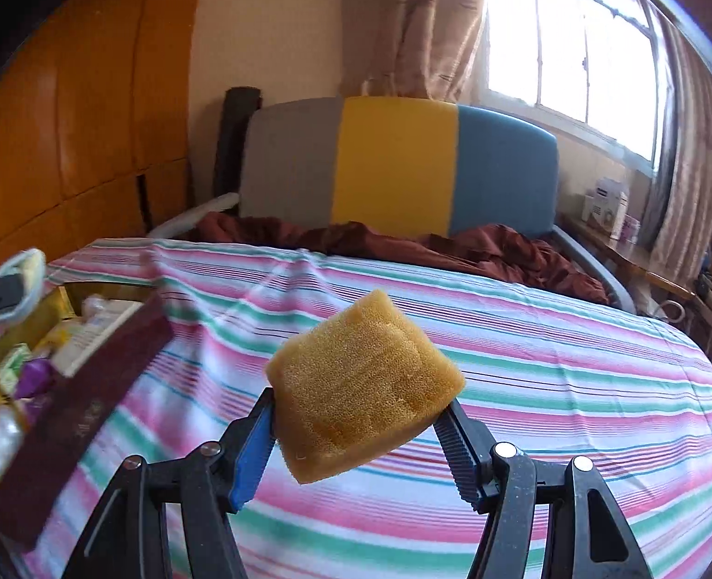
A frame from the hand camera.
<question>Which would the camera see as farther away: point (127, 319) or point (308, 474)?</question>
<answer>point (127, 319)</answer>
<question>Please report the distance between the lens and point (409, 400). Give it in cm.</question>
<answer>9</answer>
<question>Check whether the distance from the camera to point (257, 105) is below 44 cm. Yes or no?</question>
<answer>no</answer>
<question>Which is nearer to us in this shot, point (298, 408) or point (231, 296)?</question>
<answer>point (298, 408)</answer>
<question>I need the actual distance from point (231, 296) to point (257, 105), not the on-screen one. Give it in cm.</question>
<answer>107</answer>
